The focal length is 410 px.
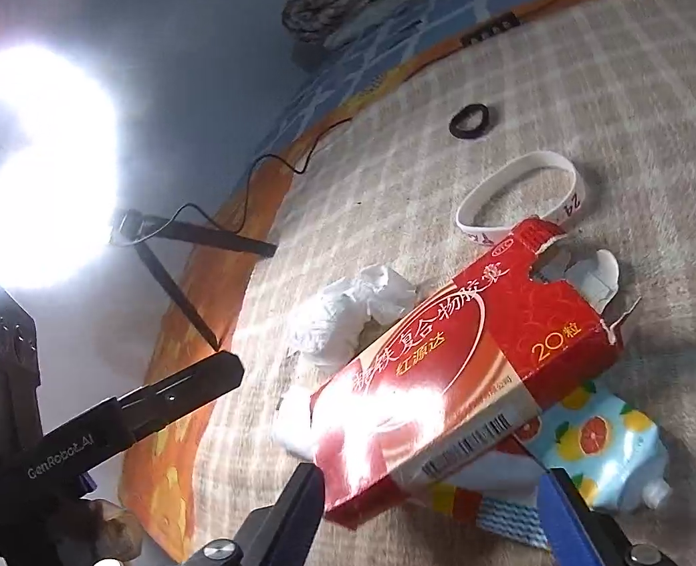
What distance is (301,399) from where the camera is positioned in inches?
10.17

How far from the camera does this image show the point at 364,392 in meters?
0.18

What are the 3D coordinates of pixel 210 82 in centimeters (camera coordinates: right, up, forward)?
(-42.7, 60.6, 108.2)

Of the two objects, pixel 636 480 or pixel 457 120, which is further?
pixel 457 120

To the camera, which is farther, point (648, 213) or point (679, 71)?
point (679, 71)

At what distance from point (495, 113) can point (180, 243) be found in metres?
0.84

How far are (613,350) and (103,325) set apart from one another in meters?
0.90

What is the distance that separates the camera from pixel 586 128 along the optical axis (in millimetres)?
208

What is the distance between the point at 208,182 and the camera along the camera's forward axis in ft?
3.35

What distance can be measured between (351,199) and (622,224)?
24.8 centimetres

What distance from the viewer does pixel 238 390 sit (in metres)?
0.35

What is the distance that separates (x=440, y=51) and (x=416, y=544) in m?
0.52

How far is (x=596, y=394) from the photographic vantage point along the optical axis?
122mm

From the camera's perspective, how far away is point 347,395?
191mm

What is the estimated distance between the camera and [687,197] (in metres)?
0.14

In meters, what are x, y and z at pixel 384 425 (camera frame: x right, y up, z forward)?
(0.014, -0.058, 0.160)

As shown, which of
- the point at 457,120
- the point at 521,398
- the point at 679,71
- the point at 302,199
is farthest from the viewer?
the point at 302,199

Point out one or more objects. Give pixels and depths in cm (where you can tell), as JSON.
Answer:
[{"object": "black ring", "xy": [471, 122]}, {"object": "white wristband", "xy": [523, 192], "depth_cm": 21.8}, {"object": "fruit-printed pouch", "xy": [606, 439], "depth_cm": 11.0}]
